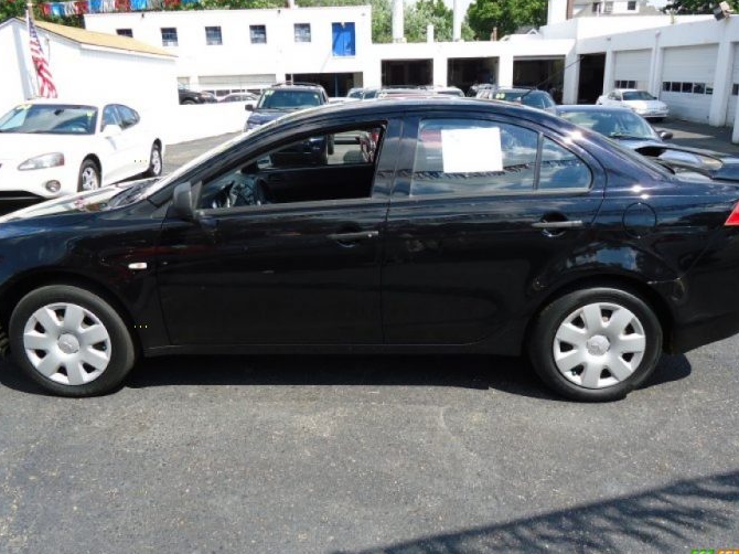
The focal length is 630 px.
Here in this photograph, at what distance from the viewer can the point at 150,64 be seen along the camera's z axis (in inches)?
814

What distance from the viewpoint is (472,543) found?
255 centimetres

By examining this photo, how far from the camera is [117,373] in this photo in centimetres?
363

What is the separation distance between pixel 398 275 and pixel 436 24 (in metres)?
81.6

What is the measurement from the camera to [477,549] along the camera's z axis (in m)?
2.52

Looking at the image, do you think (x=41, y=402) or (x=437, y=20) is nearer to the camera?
(x=41, y=402)

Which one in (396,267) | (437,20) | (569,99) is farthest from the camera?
(437,20)

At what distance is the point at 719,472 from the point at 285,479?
2.03 meters

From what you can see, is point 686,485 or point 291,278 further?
point 291,278

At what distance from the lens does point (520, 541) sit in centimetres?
256

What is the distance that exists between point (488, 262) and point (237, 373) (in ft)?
5.69

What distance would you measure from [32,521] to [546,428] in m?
2.49

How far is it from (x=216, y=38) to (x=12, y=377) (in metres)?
41.3

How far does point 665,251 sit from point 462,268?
3.62 feet

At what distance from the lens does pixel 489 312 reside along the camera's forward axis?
3.55 meters

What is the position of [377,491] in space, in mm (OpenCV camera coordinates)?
(36, 969, 2860)

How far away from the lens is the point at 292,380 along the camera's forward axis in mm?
3909

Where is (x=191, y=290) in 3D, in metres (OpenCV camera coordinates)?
(-0.99, 0.08, 3.49)

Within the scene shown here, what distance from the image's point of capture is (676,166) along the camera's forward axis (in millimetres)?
4130

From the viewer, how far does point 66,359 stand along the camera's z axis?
361cm

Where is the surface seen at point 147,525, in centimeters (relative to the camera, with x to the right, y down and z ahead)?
(-94, 105, 264)

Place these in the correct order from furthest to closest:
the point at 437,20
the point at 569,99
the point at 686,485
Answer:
1. the point at 437,20
2. the point at 569,99
3. the point at 686,485

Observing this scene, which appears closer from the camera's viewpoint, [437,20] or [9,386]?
[9,386]
